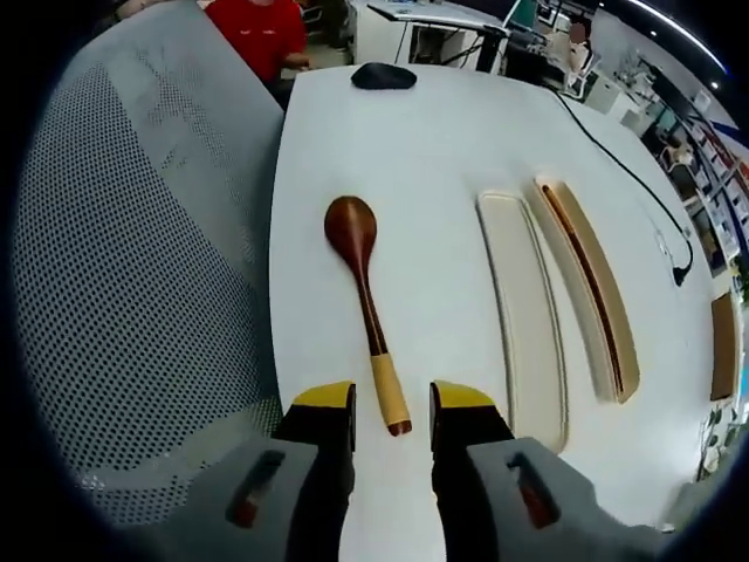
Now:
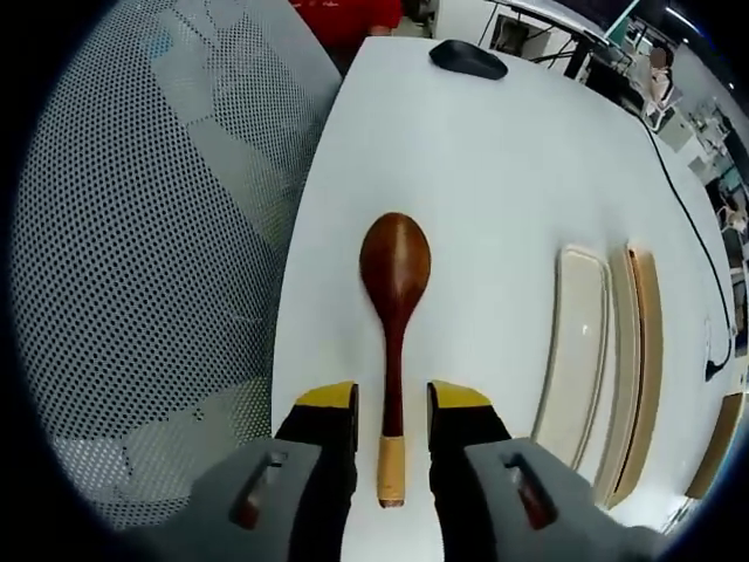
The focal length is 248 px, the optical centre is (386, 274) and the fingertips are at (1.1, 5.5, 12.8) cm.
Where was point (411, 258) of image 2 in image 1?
[361, 219]
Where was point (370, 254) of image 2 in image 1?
[332, 220]
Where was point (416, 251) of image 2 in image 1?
[364, 216]
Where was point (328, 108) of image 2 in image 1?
[276, 138]
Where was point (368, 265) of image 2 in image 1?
[331, 230]
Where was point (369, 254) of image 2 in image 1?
[331, 220]
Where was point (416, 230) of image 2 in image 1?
[361, 203]
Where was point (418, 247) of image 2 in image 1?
[365, 213]
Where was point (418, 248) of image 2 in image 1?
[365, 214]
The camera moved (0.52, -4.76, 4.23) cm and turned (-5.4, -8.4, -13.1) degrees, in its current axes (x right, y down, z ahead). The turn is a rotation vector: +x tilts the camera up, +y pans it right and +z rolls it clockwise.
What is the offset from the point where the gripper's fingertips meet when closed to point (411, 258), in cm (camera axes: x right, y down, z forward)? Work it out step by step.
Match in image 1: (361, 219)
Lens distortion: small
With the camera's turn undone = (361, 219) rotated by (5.4, 8.4, 13.1) degrees = (413, 194)
Shift in y = 194 - 258 = -64 px
Pixels from centre = 194 - 274 = -80 px
Depth = (focal length · move down - pixels from centre · move ahead) / shift = (248 · (-4.76) - (-80) · 4.23) / (-64) = (-1180.48 - (-338.4)) / (-64) = -842.08 / (-64) = 13.2 cm
Right of the camera = (x - centre x) · depth / focal length = (411 - 386) · 13.2 / 248 = 1.3 cm
Down from the camera = (y - centre y) · depth / focal length = (258 - 274) · 13.2 / 248 = -0.9 cm
From the fingertips = (right, down, depth) - fingertips = (1.3, -0.9, 13.2) - (1.1, 5.5, 12.8) = (0.2, -6.4, 0.4) cm
Is that point where the fingertips would close? no
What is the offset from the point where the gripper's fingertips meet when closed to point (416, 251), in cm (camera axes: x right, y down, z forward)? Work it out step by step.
Match in image 1: (364, 216)
Lens distortion: small
With the camera's turn undone = (364, 216) rotated by (5.4, 8.4, 13.1) degrees = (417, 191)
Shift in y = 191 - 251 = -60 px
Pixels from centre = 191 - 274 = -83 px
Depth = (focal length · move down - pixels from centre · move ahead) / shift = (248 · (-4.76) - (-83) · 4.23) / (-60) = (-1180.48 - (-351.09)) / (-60) = -829.39 / (-60) = 13.8 cm
Right of the camera = (x - centre x) · depth / focal length = (416 - 386) · 13.8 / 248 = 1.7 cm
Down from the camera = (y - centre y) · depth / focal length = (251 - 274) · 13.8 / 248 = -1.3 cm
From the fingertips = (right, down, depth) - fingertips = (1.7, -1.3, 13.8) - (1.1, 5.5, 12.8) = (0.6, -6.8, 1.0) cm
Is that point where the fingertips would close? no
